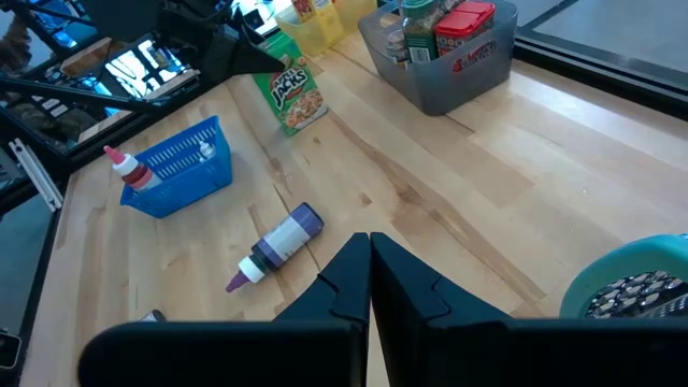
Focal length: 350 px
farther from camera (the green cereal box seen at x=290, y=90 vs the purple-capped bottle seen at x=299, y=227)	the green cereal box
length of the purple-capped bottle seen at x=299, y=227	5 in
